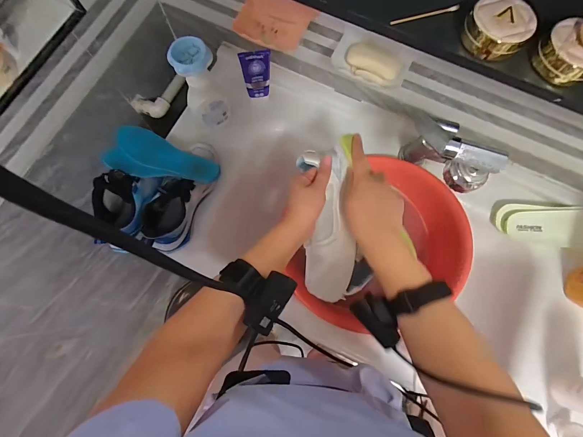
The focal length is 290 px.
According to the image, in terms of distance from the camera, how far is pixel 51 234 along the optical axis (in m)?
0.676

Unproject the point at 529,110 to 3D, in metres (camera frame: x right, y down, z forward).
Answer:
(0.406, -0.184, 0.490)

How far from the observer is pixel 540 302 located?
1.873 feet

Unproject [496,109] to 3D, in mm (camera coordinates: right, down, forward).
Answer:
(370, -196, 517)

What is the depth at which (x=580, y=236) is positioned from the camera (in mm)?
604

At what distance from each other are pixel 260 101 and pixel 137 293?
0.950m

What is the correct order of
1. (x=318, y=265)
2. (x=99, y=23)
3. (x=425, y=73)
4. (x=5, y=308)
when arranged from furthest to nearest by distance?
(x=5, y=308)
(x=99, y=23)
(x=425, y=73)
(x=318, y=265)

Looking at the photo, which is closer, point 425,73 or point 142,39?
point 425,73

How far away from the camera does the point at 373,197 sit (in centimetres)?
39.1

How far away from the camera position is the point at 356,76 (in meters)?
0.494

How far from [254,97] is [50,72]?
366 millimetres

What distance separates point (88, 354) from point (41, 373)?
0.525 feet

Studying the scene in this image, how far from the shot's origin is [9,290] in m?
0.618

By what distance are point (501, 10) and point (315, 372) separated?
0.532 metres

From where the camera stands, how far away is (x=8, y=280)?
0.605 m

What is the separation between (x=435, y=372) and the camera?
29.8 cm

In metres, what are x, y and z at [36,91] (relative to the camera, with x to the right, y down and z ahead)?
(-0.448, -0.224, 0.505)

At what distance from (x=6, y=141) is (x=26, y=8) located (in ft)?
0.827

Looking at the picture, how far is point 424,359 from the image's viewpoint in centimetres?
30.8

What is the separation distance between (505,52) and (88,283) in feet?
3.633

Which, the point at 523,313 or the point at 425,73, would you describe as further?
the point at 523,313

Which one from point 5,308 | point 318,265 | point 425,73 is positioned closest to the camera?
point 318,265
